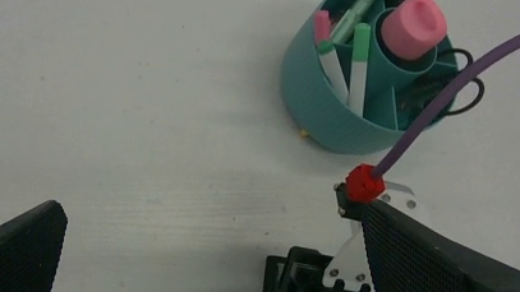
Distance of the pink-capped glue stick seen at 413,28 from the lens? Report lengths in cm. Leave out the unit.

38

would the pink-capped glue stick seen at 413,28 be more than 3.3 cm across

Yes.

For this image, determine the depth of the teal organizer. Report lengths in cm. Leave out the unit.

43

